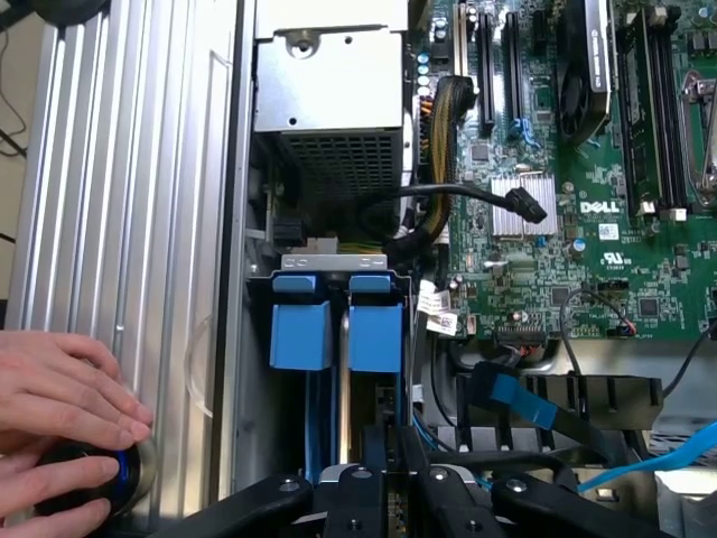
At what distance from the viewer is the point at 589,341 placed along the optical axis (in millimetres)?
318

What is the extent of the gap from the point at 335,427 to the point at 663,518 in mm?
167

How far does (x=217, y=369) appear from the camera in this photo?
0.170 metres

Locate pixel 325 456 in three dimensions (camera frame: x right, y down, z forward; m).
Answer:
(-0.015, 0.082, 0.199)

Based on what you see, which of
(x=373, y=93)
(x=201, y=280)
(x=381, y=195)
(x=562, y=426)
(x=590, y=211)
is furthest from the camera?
(x=201, y=280)

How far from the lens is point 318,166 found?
0.726 feet

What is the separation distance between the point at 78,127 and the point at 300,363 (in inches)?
14.04

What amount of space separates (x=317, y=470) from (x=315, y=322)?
0.070 meters

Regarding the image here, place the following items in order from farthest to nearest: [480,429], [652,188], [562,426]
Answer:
[652,188], [480,429], [562,426]

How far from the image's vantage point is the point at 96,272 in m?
0.372

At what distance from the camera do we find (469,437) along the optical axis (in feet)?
0.752

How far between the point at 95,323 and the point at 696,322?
457 millimetres

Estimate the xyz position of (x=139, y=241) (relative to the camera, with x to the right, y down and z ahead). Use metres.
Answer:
(-0.186, -0.028, 0.373)

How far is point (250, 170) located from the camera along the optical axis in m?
0.194

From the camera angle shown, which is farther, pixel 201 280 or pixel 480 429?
pixel 201 280

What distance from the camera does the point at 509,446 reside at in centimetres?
22.5

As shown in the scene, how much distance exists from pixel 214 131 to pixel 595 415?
0.353 metres

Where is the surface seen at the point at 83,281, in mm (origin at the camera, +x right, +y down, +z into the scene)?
(-233, 7, 372)

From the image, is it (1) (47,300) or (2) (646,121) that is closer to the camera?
(2) (646,121)

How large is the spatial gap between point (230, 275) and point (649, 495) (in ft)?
0.737

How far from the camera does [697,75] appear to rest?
32.4cm

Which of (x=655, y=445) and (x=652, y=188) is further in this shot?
(x=652, y=188)

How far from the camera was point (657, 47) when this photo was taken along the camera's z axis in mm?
322
